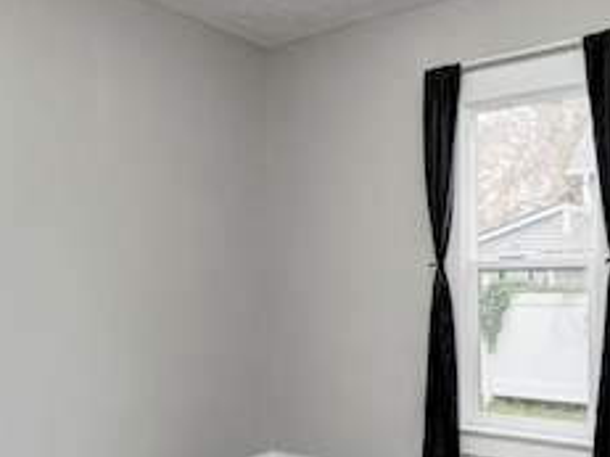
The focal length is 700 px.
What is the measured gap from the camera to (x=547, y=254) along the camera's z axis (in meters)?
3.44

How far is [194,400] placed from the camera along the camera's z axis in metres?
4.11

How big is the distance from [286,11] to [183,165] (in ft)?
3.43

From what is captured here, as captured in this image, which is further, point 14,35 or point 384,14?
point 384,14

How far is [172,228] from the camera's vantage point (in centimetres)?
409

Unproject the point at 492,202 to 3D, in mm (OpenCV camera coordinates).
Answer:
(1039, -139, 3700)

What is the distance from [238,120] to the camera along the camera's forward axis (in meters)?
4.52

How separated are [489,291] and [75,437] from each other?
2218 millimetres

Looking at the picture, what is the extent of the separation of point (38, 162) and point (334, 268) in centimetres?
170

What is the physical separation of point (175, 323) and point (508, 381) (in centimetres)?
189

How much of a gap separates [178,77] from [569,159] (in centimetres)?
222

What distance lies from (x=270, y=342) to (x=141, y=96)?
5.55ft

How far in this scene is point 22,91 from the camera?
11.4 ft

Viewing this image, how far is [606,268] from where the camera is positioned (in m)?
3.15

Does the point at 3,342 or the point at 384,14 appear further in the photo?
the point at 384,14

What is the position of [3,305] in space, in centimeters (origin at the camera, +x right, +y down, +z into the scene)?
(-130, 36, 335)

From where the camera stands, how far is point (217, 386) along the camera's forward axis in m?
4.25

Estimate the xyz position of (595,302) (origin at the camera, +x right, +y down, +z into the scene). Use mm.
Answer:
(1425, 361, 3197)

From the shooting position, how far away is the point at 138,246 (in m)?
3.92

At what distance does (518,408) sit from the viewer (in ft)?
11.6

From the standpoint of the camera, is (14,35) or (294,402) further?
(294,402)
